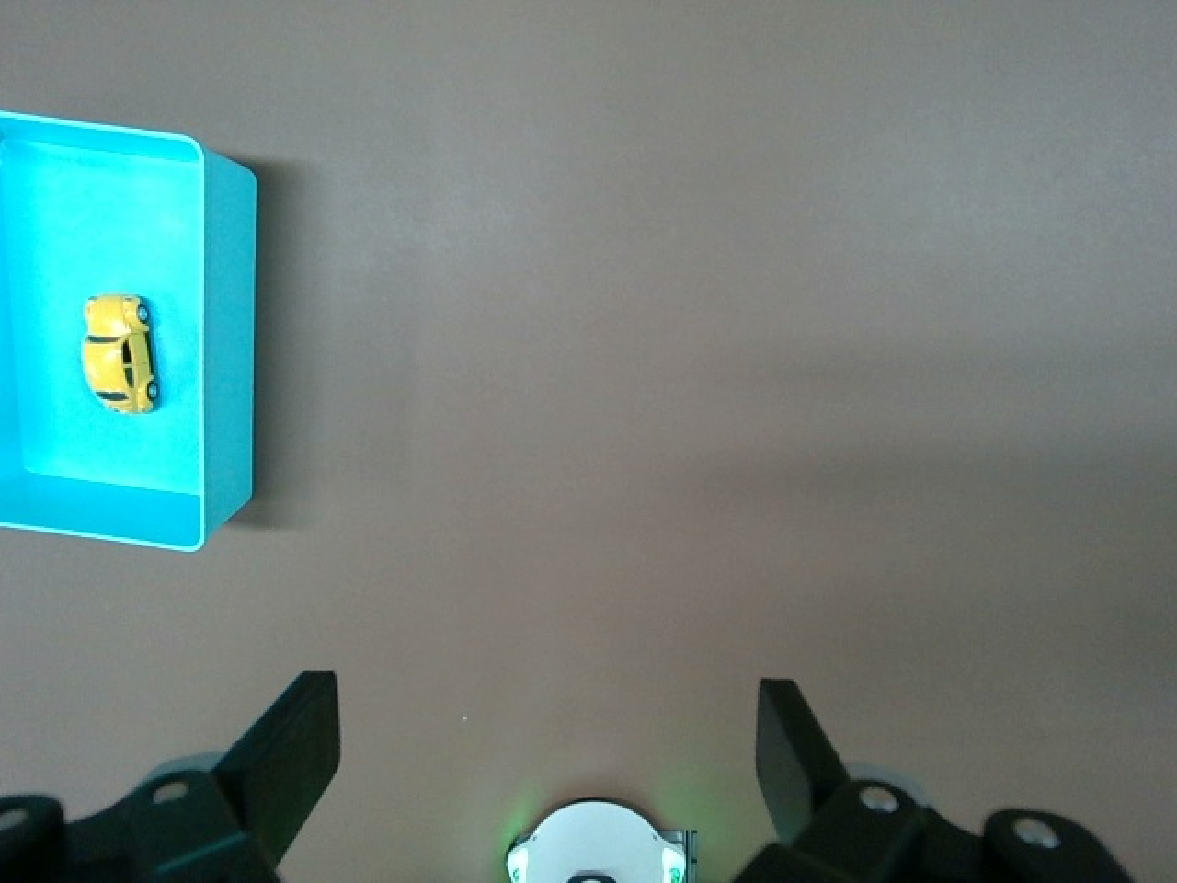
The longest measurement of the yellow beetle car is around 10.0 centimeters.
Measured point to point, the yellow beetle car at (116, 348) and the teal bin at (113, 210) are 12.3 centimeters apart.
Measured from the camera, the yellow beetle car is 60.5 centimeters away.
